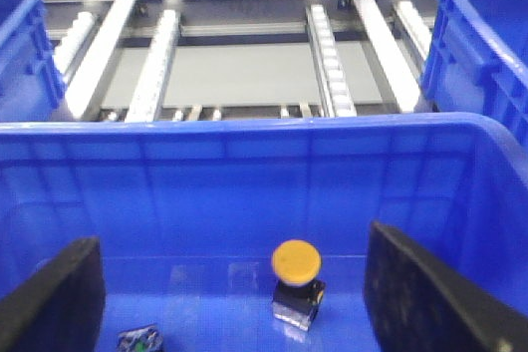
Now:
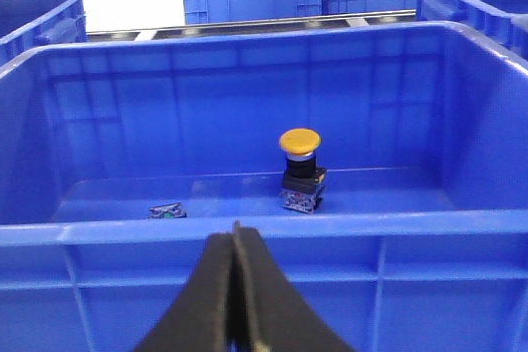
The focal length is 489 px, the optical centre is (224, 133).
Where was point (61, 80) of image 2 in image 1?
[9, 165]
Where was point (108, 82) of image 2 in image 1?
[66, 168]
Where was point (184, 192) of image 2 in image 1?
[162, 284]
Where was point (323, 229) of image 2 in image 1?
out of view
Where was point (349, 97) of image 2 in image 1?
[355, 190]
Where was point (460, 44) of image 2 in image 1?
[499, 161]
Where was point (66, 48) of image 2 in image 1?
[12, 133]
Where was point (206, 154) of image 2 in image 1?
[187, 237]
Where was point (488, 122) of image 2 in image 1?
[526, 284]
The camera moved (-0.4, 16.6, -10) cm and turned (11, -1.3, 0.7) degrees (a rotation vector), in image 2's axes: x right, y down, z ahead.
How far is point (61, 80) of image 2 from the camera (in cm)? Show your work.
In image 1: (9, 165)
Lens distortion: small
Without the rotation = (9, 165) rotated by (-11, 1.3, -0.7) degrees = (16, 264)
Parallax in y = 264 - 80 = 184 px
Pixels from centre = 264 - 133 = 131 px
Depth = (focal length × move down - pixels from centre × move ahead) / parallax = (489 × 16.6 - 131 × (-10)) / 184 = (8117.4 - (-1310)) / 184 = 9427.4 / 184 = 51.2 cm
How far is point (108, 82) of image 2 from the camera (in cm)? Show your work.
In image 1: (66, 168)
Lens distortion: small
Without the rotation = (66, 168) rotated by (-11, 1.3, -0.7) degrees = (74, 266)
Parallax in y = 266 - 82 = 184 px
Pixels from centre = 266 - 133 = 133 px
Depth = (focal length × move down - pixels from centre × move ahead) / parallax = (489 × 16.6 - 133 × (-10)) / 184 = (8117.4 - (-1330)) / 184 = 9447.4 / 184 = 51.3 cm
